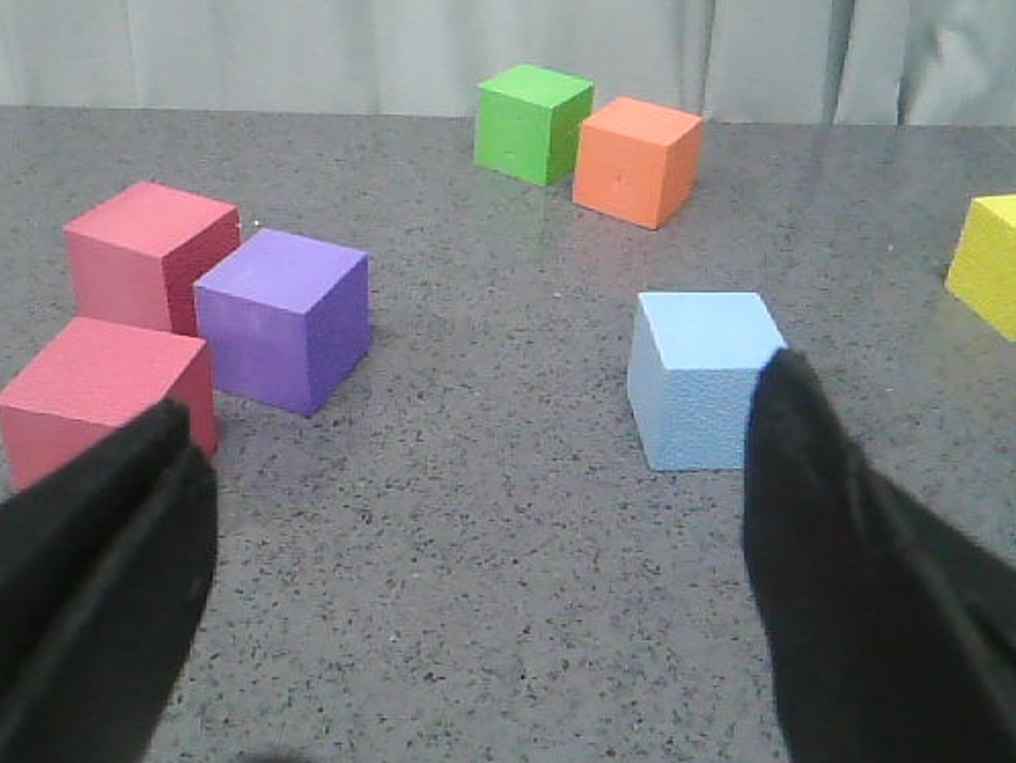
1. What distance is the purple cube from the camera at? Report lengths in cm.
about 45.5cm
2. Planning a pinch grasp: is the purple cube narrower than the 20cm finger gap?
yep
